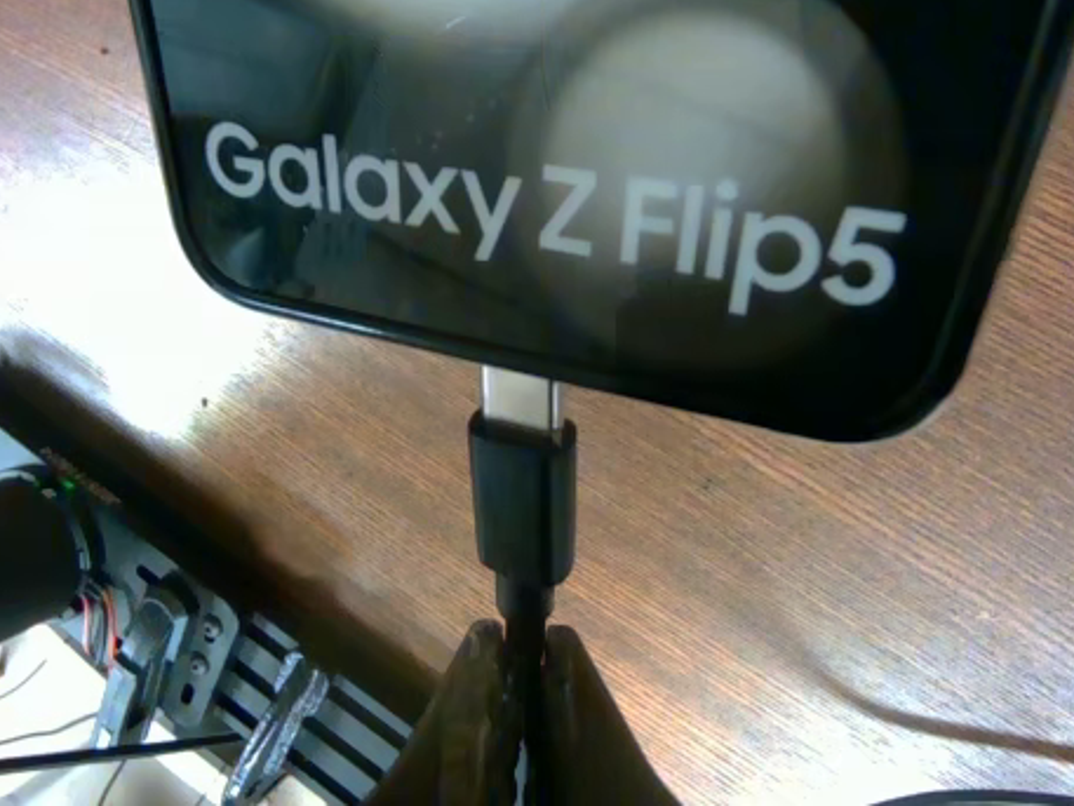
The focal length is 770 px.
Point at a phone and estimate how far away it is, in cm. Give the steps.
Location: (638, 179)
Endpoints: (172, 200), (1021, 200)
Apparent size = 1021 − 172 = 849 px
True size ≈ 6.7 cm
Depth = focal length × true size ÷ apparent size = 770 × 6.7 ÷ 849 = 6.1 cm
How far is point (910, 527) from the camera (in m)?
0.24
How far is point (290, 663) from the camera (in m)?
0.30
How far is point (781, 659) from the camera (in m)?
0.26
